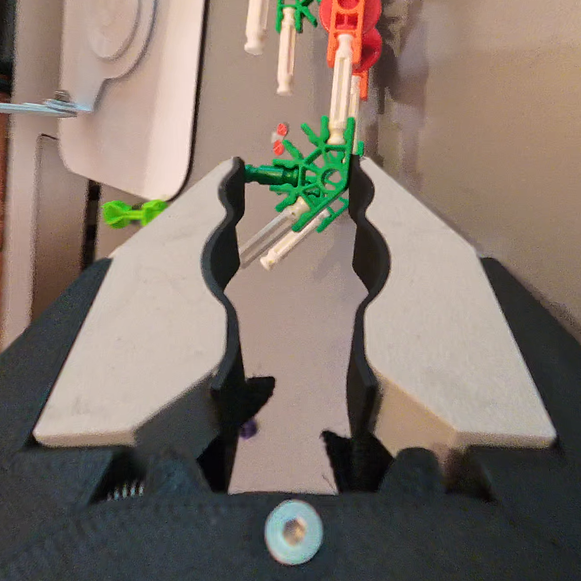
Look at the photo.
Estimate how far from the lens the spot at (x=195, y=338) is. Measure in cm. 7.9 centimeters or so.
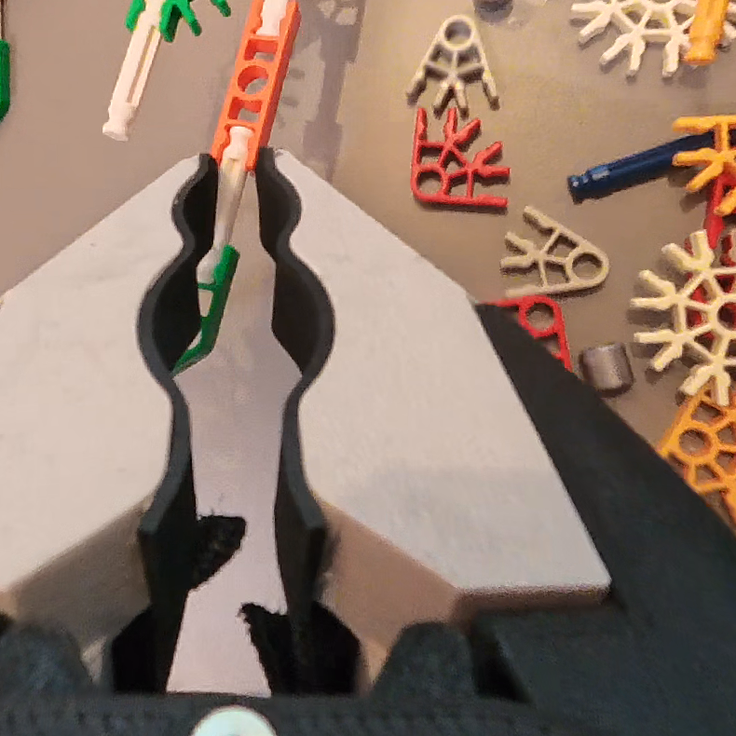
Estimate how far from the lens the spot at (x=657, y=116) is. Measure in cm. 18.4 centimeters or so.
